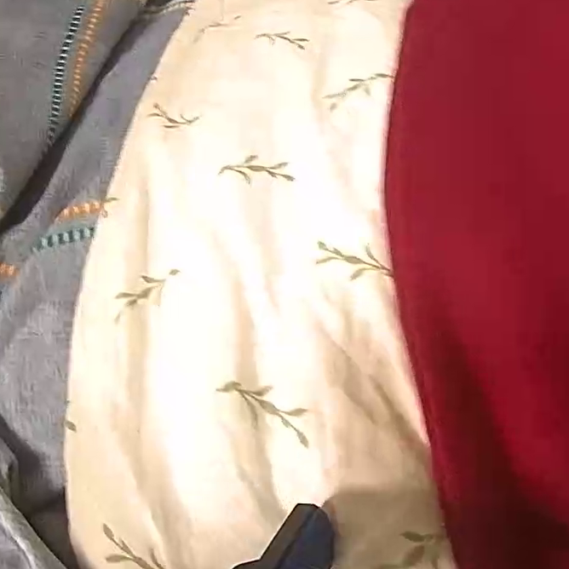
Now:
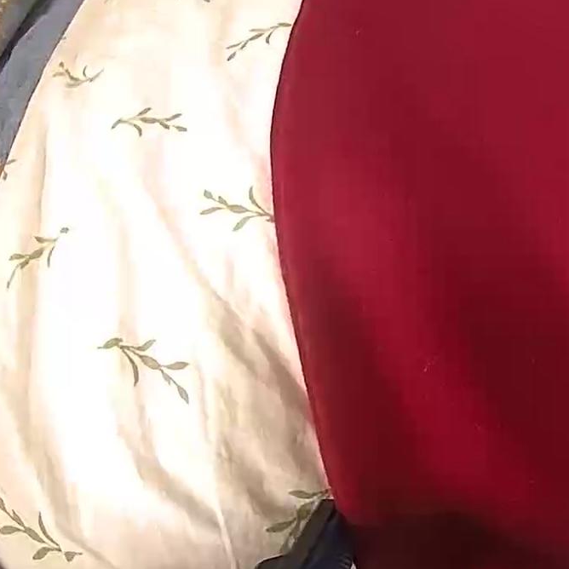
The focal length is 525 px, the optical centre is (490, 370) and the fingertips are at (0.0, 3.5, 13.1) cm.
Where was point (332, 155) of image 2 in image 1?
[441, 206]
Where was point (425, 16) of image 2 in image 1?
[520, 69]
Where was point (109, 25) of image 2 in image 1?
[202, 68]
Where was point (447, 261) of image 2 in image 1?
[553, 311]
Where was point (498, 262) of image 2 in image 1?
out of view
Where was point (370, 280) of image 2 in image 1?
[484, 334]
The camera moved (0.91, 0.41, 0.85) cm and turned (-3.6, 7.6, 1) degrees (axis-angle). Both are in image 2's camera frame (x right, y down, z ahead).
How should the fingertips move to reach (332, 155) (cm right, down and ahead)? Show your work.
Same point in image 1: (441, 206)
Lens distortion: too large to triangulate
Estimated depth ~ 12.3 cm
Right of the camera ~ -4.1 cm
Down from the camera ~ -5.5 cm
Offset = (right, down, depth) - fingertips = (-4.1, -5.5, 12.3) - (0.0, 3.5, 13.1) = (-4.1, -9.0, -0.8) cm
Is that point where the fingertips would close? no
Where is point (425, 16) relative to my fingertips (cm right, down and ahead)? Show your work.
Same point in image 1: (520, 69)
Lens distortion: too large to triangulate
Estimated depth ~ 15.0 cm
Right of the camera ~ -2.2 cm
Down from the camera ~ -12.2 cm
Offset = (right, down, depth) - fingertips = (-2.2, -12.2, 15.0) - (0.0, 3.5, 13.1) = (-2.2, -15.7, 1.9) cm
Is that point where the fingertips would close? no
